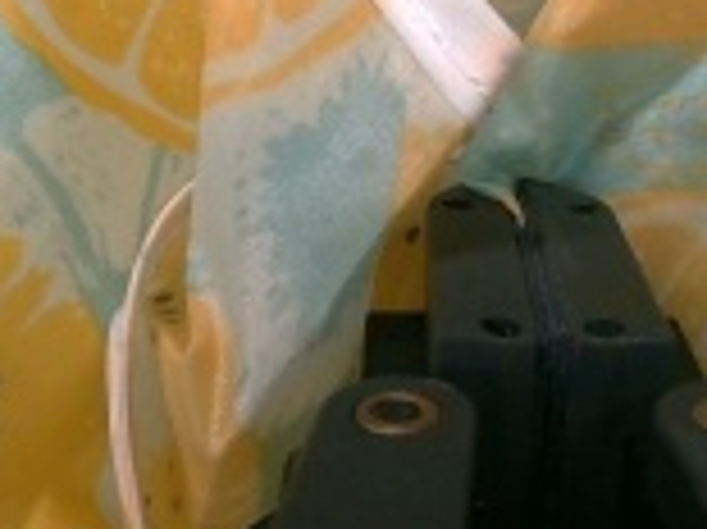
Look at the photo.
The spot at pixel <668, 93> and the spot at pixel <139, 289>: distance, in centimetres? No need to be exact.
5 centimetres.

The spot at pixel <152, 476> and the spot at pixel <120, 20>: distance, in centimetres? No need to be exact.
4 centimetres.

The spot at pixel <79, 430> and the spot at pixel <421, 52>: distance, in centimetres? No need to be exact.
4 centimetres.

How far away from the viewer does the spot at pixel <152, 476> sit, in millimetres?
82 millimetres.

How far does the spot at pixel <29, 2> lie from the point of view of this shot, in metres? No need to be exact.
0.09 metres.

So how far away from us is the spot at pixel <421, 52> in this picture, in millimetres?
74 millimetres.

